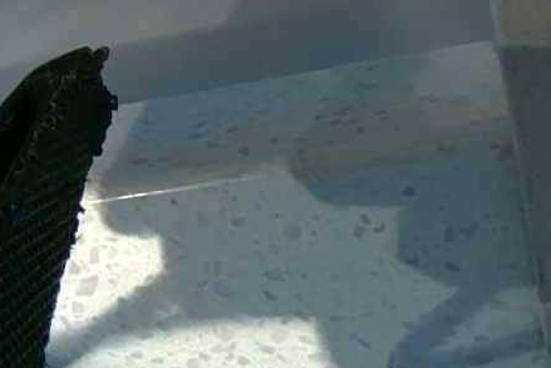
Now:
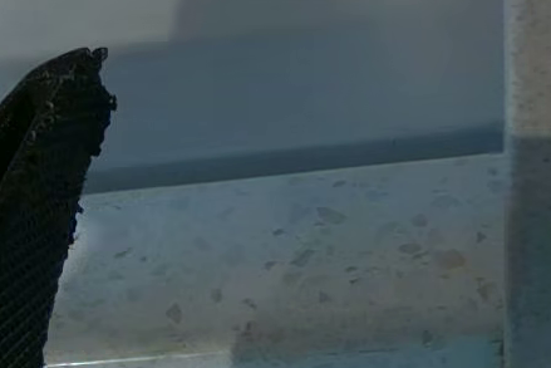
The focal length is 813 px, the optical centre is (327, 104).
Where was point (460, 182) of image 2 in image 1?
[467, 58]
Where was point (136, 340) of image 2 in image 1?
[214, 169]
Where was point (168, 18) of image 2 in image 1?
[229, 13]
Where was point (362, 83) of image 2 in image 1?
[394, 39]
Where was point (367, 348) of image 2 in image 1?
[394, 159]
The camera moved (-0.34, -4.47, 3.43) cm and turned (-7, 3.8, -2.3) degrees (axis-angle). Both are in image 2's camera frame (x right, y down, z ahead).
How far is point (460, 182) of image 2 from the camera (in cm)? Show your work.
Same point in image 1: (467, 58)
Lens distortion: small
Corrected for the turn = (467, 58) rotated by (7, -3.8, 2.3) degrees = (417, -37)
Shift in y = -37 - 182 = -219 px
Pixels from centre = -37 - 104 = -141 px
Depth = (focal length · move down - pixels from centre · move ahead) / shift = (813 · (-4.47) - (-141) · 3.43) / (-219) = (-3634.11 - (-483.63)) / (-219) = -3150.48 / (-219) = 14.4 cm
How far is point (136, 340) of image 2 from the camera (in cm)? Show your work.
Same point in image 1: (214, 169)
Lens distortion: small
Corrected for the turn = (214, 169) rotated by (7, -3.8, 2.3) degrees = (158, 64)
Shift in y = 64 - 340 = -276 px
Pixels from centre = 64 - 104 = -40 px
Depth = (focal length · move down - pixels from centre · move ahead) / shift = (813 · (-4.47) - (-40) · 3.43) / (-276) = (-3634.11 - (-137.2)) / (-276) = -3496.91 / (-276) = 12.7 cm
